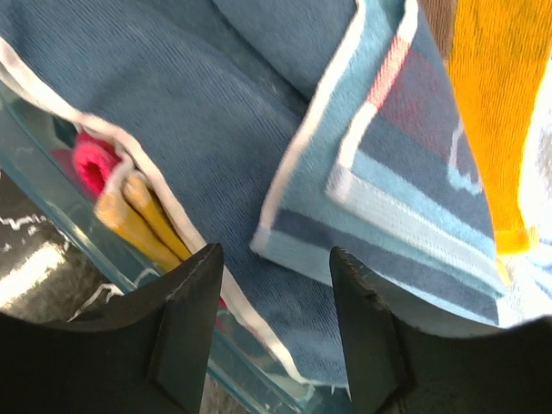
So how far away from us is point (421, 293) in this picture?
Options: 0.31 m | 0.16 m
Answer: 0.16 m
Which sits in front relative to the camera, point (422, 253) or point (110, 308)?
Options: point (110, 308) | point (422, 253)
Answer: point (110, 308)
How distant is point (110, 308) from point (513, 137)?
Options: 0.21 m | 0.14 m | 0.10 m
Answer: 0.21 m
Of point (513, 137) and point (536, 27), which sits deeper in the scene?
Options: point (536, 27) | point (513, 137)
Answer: point (513, 137)
